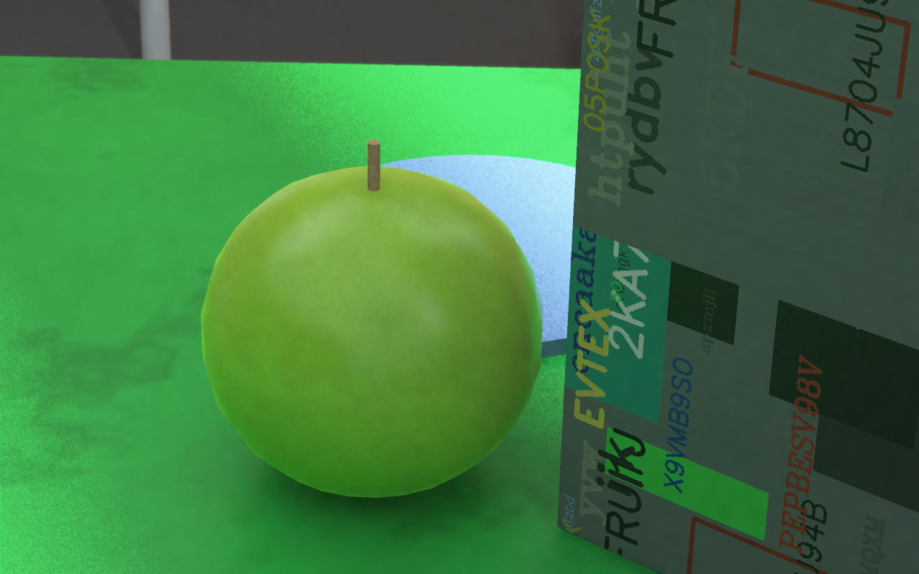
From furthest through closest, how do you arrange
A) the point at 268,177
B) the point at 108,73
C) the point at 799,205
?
the point at 108,73
the point at 268,177
the point at 799,205

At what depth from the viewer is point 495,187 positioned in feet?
1.95

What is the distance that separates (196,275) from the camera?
556 mm

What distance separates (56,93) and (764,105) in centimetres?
31.1

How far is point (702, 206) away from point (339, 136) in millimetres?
236

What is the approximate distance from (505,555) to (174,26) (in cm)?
195.4

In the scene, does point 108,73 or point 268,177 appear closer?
point 268,177

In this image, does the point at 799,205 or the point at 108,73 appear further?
the point at 108,73

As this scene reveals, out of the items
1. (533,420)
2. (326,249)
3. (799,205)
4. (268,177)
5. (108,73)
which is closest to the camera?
(799,205)

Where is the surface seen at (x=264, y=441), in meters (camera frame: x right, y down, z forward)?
(-0.039, 0.031, 0.450)

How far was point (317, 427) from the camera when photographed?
1.442 feet

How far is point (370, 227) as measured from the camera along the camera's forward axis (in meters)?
0.44

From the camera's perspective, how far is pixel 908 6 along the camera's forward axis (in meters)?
0.37

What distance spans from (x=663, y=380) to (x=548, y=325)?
102 millimetres

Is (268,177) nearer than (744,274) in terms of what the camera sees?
No

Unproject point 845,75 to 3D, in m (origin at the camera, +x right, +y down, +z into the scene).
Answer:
(0.065, -0.035, 0.379)

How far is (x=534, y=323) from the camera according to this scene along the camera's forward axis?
456 mm

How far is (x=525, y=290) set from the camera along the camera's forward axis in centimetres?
45.4

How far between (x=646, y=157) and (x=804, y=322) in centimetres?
4.1

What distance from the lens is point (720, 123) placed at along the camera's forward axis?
0.40m

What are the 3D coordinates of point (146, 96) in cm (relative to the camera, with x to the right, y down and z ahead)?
(-9.0, -5.5, 65.1)

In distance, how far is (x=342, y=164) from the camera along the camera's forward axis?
61.4 centimetres

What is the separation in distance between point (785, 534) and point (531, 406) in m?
0.09
